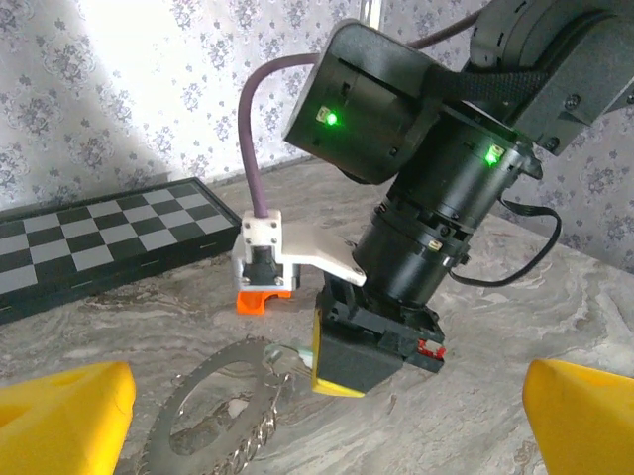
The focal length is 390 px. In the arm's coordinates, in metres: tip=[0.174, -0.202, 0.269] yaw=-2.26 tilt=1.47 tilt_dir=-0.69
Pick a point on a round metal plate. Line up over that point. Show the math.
Round metal plate: at (159, 460)
Going straight down, the gripper lands: below the picture
Offset right in the picture ≈ -0.118 m
Offset up in the picture ≈ 0.112 m
Picture right, in the arm's axes = (cos(yaw), sin(yaw)) = (cos(-2.26), sin(-2.26)) = (-0.636, -0.772)
Picture up, in the arm's axes = (-sin(yaw), cos(yaw)) = (0.772, -0.636)
Move = offset right · picture right + offset up · picture up = -0.118 · (-0.636, -0.772) + 0.112 · (0.772, -0.636) = (0.162, 0.020) m
Target = tip + move = (0.174, -0.202) + (0.162, 0.020) = (0.336, -0.182) m
Distance to move = √(0.162² + 0.020²) = 0.163 m
Lined up before the move (within 0.02 m)? 0.163 ≥ 0.02, so no
